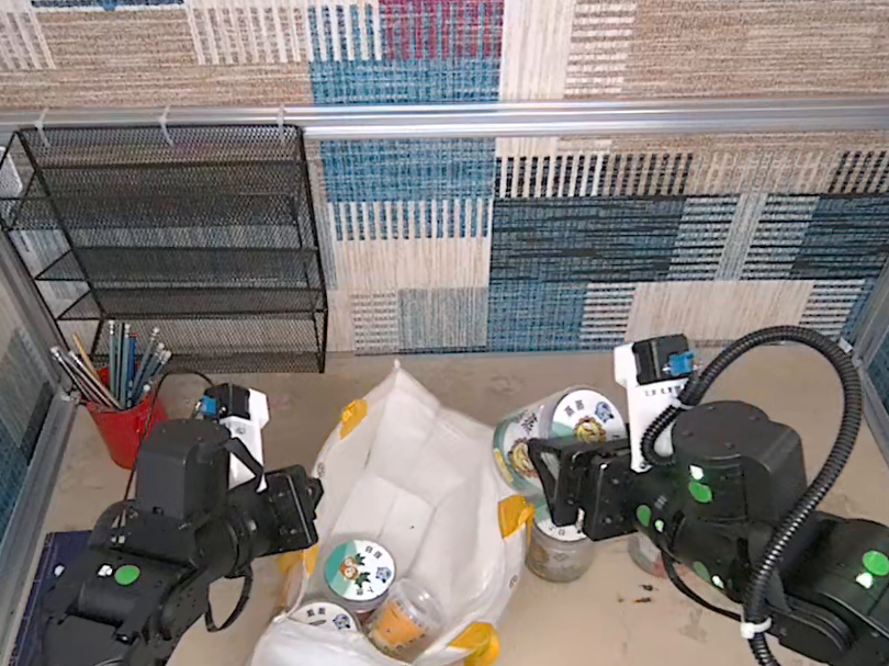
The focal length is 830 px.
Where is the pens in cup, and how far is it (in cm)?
(119, 377), 106.4 cm
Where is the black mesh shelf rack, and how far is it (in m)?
(198, 247), 1.115 m
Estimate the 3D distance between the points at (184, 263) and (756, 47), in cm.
75.6
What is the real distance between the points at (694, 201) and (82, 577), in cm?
88.2
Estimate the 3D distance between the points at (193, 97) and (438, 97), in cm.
27.9
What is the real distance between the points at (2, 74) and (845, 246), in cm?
106.9
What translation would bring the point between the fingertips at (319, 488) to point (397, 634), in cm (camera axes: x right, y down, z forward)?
7.0, 15.5, 7.9
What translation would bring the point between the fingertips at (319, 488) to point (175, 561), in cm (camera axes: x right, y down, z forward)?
-7.3, 3.8, -20.3
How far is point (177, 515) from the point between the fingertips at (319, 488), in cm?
22.5
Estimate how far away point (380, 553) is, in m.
0.923
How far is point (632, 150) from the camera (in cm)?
102.4
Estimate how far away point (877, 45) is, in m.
0.919
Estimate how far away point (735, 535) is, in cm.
49.5
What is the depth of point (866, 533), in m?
0.487
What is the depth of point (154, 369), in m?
1.043
